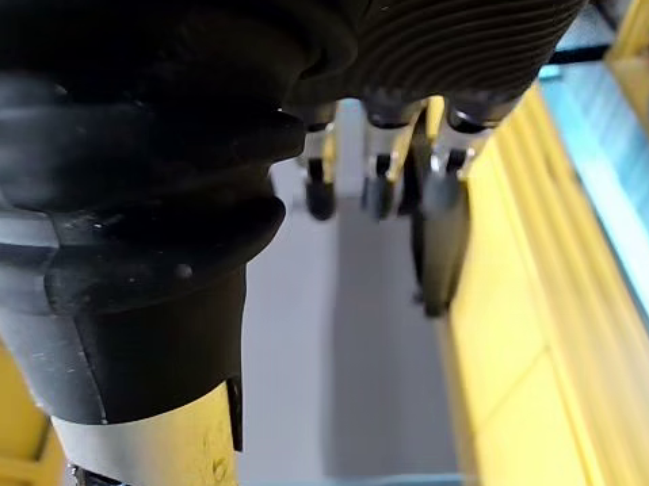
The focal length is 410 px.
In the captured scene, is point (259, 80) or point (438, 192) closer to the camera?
point (259, 80)

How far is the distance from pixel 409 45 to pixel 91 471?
0.319 ft

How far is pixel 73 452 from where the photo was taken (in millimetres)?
72

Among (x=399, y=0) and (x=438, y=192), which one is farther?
(x=438, y=192)

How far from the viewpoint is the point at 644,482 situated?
8.62 inches

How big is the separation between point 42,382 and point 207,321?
0.027 m

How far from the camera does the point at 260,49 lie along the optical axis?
0.056 metres

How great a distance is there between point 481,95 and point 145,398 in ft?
0.306

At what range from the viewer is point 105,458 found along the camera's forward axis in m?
0.071

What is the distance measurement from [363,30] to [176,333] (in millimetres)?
60

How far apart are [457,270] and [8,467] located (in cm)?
68.8

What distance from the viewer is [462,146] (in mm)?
148

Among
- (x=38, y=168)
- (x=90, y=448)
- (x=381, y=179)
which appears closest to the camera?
(x=38, y=168)

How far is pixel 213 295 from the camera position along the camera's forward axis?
6.8 centimetres

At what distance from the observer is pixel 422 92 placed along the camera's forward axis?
9.3 cm

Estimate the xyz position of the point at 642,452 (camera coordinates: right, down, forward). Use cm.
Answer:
(18.2, 12.0, 22.7)

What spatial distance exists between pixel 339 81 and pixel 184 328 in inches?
2.42

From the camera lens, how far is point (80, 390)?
0.065 m

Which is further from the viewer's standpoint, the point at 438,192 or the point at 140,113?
the point at 438,192

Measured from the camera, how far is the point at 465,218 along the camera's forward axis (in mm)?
466

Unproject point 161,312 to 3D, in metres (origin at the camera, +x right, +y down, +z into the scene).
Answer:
(-0.025, 0.011, 0.063)

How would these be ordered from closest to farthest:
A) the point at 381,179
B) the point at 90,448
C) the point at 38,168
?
1. the point at 38,168
2. the point at 90,448
3. the point at 381,179

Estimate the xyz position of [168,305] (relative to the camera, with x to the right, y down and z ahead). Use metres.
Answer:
(-0.024, 0.010, 0.062)
